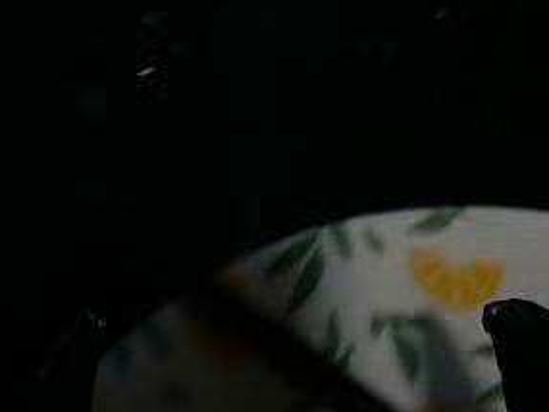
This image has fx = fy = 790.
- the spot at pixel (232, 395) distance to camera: 0.135 m
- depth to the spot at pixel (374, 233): 0.159 m
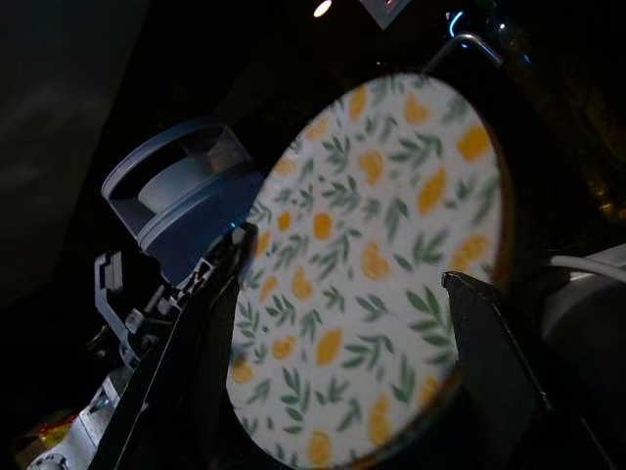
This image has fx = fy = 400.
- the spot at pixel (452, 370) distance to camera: 0.135 m
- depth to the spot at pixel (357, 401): 0.161 m
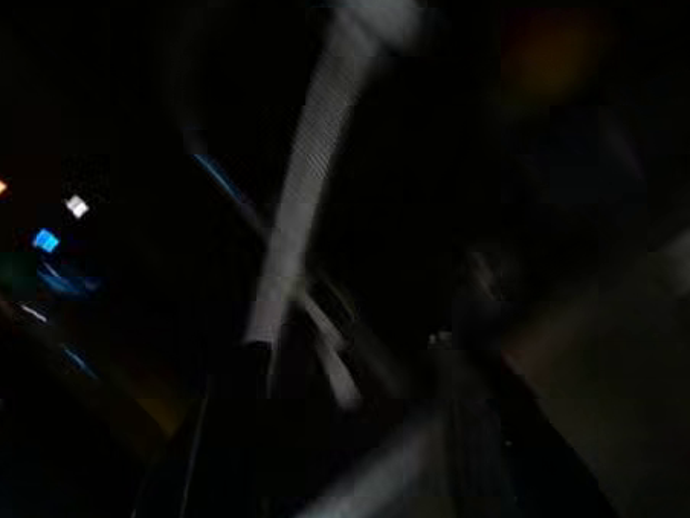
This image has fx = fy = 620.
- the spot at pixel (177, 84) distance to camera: 0.459 m
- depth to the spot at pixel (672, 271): 0.431 m
